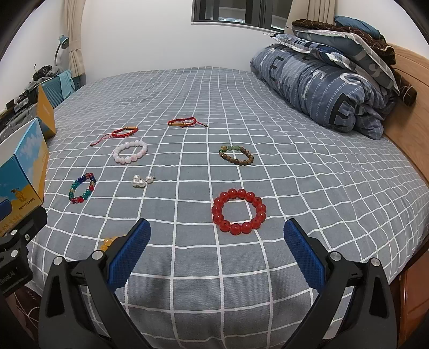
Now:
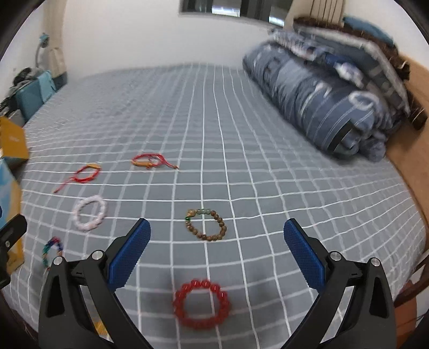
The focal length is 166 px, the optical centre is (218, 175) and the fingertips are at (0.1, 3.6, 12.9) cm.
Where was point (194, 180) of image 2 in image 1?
[223, 132]
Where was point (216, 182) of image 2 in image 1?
[241, 134]
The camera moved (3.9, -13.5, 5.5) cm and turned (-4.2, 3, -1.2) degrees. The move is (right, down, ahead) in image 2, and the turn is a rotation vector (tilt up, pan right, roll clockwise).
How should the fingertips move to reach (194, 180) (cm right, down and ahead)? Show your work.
Same point in image 1: (223, 132)
Lens distortion: small
Corrected for the turn = (223, 132) rotated by (4.2, -3, 1.2) degrees = (215, 119)
Parallax in y = 119 − 180 = -61 px
Pixels from centre = 119 − 175 = -56 px
Depth = (focal length × move down − pixels from centre × move ahead) / parallax = (166 × (-13.5) − (-56) × 5.5) / (-61) = (-2241 − (-308)) / (-61) = -1933 / (-61) = 31.7 cm
Right of the camera ≈ -4.6 cm
Down from the camera ≈ 1.1 cm
Offset = (right, down, depth) − fingertips = (-4.6, 1.1, 31.7) − (0.1, 3.6, 12.9) = (-4.7, -2.5, 18.8) cm
Between the fingers? no
